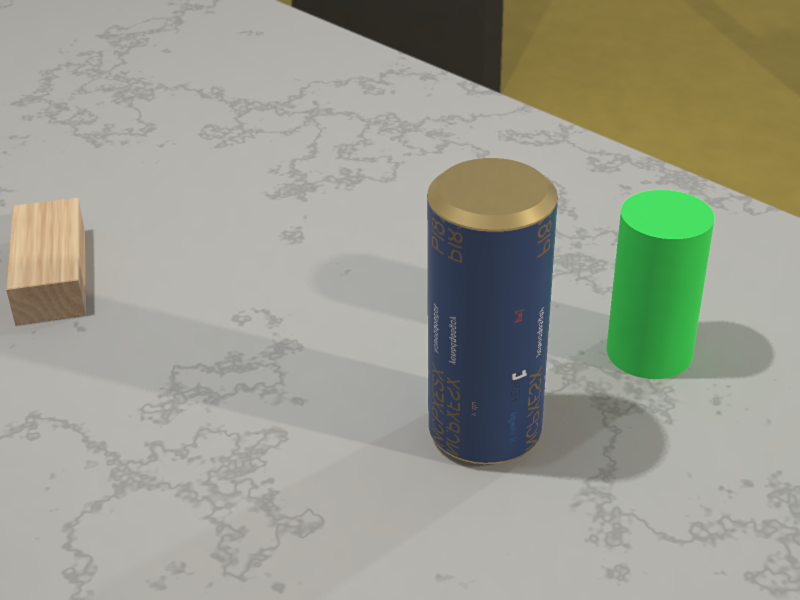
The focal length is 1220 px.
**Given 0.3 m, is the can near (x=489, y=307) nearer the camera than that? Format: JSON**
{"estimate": false}

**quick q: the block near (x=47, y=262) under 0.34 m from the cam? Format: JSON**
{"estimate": false}

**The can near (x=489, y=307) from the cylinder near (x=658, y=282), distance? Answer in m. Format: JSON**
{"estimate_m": 0.110}

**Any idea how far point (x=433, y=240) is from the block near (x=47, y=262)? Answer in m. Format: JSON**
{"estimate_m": 0.254}

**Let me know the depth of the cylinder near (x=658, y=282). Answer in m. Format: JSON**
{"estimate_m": 0.570}

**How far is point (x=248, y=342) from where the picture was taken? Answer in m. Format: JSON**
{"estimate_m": 0.633}

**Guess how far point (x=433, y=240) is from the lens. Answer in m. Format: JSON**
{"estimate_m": 0.499}

